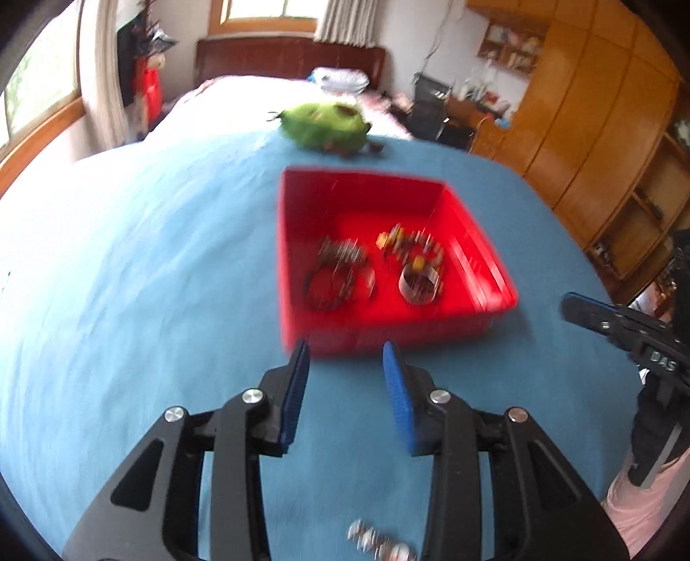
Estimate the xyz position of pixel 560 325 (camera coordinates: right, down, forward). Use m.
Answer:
(0.371, 0.070, 0.346)

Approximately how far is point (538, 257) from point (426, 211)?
275mm

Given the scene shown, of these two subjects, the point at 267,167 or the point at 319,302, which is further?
the point at 267,167

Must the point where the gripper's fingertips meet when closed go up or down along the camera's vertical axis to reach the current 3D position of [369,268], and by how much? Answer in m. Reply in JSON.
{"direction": "up", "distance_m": 0.055}

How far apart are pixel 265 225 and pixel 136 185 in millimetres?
295

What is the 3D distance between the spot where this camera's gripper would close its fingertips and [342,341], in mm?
94

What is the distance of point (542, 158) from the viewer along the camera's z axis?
4.410 feet

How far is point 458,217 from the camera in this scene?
1.164 feet

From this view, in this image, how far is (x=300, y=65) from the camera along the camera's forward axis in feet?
5.91

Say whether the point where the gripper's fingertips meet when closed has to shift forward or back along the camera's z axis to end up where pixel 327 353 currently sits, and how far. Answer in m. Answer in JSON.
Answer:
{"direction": "forward", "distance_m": 0.111}

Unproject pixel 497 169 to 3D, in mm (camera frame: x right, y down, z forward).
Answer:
(482, -367, 693)

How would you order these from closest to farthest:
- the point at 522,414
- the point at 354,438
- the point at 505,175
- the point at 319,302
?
the point at 522,414
the point at 354,438
the point at 319,302
the point at 505,175

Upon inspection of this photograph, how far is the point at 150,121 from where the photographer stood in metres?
1.34

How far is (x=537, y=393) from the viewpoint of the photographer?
10.34 inches

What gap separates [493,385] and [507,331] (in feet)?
0.30

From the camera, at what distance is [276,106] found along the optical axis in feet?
4.75

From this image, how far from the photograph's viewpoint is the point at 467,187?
535 mm

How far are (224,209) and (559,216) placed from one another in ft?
6.29

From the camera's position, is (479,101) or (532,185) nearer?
(532,185)

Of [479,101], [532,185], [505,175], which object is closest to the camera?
[505,175]

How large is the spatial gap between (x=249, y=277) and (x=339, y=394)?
0.16 m

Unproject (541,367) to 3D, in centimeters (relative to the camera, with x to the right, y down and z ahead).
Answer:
(27.6, 11.6, 28.8)

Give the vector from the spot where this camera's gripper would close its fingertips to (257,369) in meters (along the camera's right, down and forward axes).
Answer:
(-0.083, 0.044, 0.098)

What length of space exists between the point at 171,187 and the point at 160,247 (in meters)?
0.15

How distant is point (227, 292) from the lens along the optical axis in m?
0.27

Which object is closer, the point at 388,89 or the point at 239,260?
the point at 239,260

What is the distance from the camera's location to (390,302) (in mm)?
304
